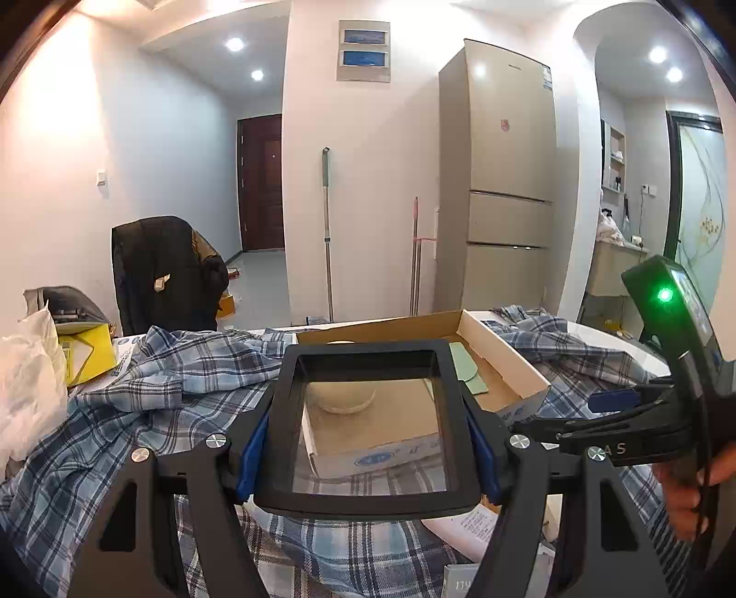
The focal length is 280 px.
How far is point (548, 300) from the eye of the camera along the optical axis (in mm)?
1621

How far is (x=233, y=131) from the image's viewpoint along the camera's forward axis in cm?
328.1

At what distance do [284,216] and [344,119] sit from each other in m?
0.694

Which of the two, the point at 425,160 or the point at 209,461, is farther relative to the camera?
the point at 425,160

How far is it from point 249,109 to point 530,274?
4399mm

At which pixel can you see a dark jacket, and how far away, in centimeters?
(165, 271), 112.7 centimeters

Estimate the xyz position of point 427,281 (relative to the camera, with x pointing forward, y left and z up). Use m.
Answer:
(1.820, -0.388, 0.192)

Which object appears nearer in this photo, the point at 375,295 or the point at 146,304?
the point at 146,304

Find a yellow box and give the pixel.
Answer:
[88,349]

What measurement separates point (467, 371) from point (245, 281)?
3023 mm

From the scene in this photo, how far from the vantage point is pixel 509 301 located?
140.8 centimetres

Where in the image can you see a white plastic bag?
[28, 376]

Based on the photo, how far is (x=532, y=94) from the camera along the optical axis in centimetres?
92.0

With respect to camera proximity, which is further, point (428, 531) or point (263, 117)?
point (263, 117)

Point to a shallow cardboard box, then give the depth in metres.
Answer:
[505,364], 0.311 metres

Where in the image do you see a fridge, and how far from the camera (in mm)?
(502, 184), 1137 mm

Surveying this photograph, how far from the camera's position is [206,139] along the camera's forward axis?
2523 millimetres

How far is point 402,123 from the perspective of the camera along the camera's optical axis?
1410mm

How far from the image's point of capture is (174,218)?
44.84 inches

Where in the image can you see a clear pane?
(372, 437)

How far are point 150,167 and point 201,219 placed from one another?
44.37 inches

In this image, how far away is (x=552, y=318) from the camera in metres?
0.390

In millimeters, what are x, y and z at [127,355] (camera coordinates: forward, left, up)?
(302, 356, -66)
